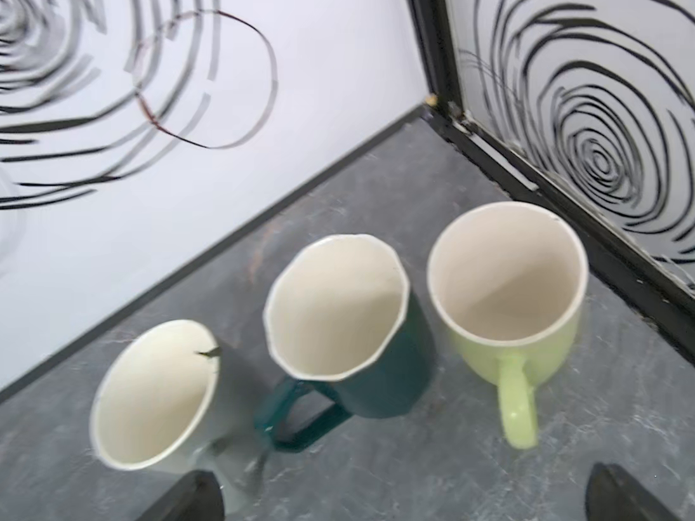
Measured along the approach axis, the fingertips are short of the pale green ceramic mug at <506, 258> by 17 cm.
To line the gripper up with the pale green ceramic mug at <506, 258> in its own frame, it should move 6 cm to the right and 4 cm down.
